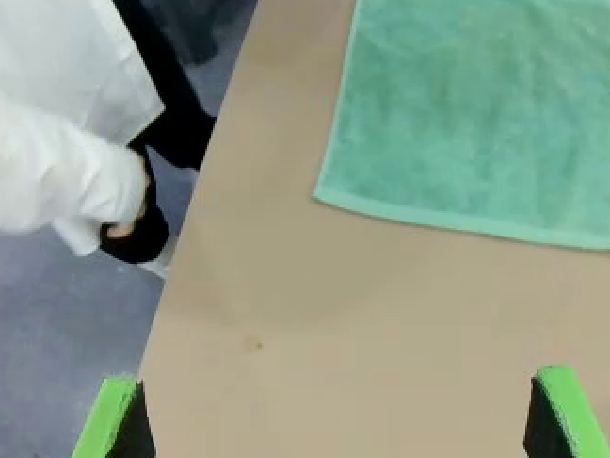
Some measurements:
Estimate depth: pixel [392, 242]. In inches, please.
Depth: 26.5in.
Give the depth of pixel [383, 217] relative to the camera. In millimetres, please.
The depth is 684mm.
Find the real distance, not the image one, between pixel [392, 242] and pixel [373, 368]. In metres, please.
Close to 0.128m.
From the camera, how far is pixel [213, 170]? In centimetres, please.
It's 72.0cm away.
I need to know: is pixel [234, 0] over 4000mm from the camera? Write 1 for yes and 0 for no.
0
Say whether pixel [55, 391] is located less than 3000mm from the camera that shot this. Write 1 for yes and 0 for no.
1
